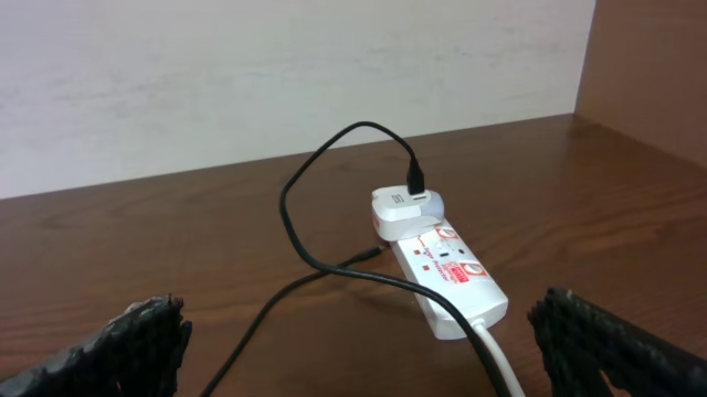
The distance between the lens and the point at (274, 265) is 0.370 m.
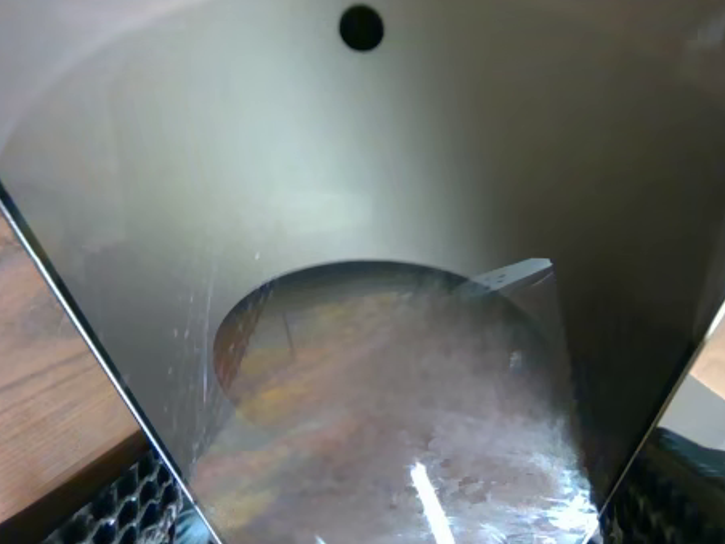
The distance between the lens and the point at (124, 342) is 0.073 m.
